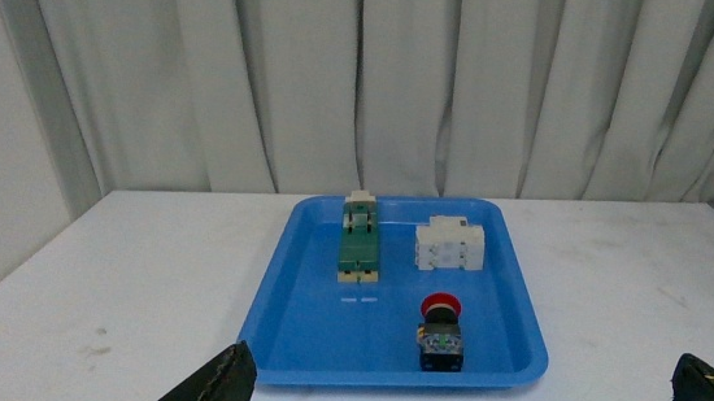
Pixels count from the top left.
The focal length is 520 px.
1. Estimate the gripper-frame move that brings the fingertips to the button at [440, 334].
right: 1.9 cm, then down: 22.6 cm, then forward: 27.1 cm
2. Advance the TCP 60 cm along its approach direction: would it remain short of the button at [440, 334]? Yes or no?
no
